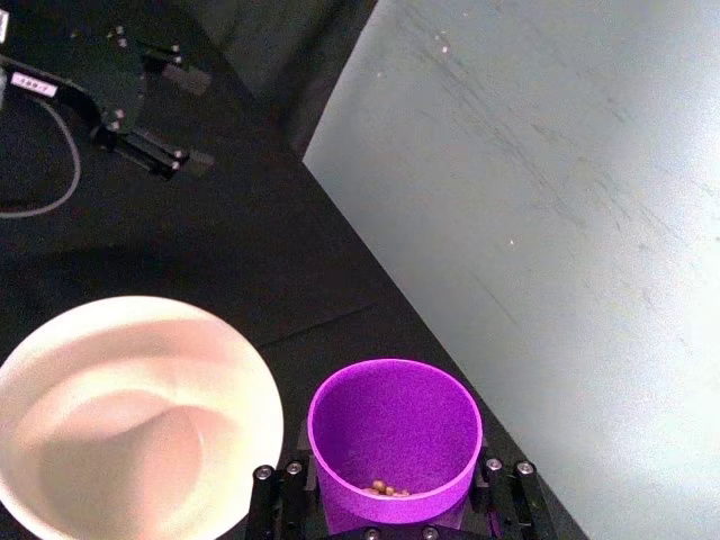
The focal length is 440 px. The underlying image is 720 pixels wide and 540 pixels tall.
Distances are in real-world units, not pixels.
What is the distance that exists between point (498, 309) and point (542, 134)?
0.296m

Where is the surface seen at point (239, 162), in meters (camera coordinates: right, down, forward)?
(-0.142, -0.128, 0.525)

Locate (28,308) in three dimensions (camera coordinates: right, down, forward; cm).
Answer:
(-21.7, 2.5, 28.9)

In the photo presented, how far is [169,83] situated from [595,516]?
92.2 centimetres

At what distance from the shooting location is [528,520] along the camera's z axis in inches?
4.88

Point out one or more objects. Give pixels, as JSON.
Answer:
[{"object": "mung beans", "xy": [389, 488]}]

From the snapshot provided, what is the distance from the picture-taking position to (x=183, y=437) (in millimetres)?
279

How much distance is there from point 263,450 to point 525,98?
0.658 m

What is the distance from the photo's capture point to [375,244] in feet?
3.013

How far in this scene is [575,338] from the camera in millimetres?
700

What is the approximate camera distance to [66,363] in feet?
0.767

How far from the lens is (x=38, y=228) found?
0.333 metres

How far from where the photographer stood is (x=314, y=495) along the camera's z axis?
5.25 inches

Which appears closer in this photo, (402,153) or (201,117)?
(201,117)

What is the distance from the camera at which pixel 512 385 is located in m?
0.783

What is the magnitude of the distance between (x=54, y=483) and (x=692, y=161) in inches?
28.80

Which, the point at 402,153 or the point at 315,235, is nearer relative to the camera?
the point at 315,235

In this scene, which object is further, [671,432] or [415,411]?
[671,432]
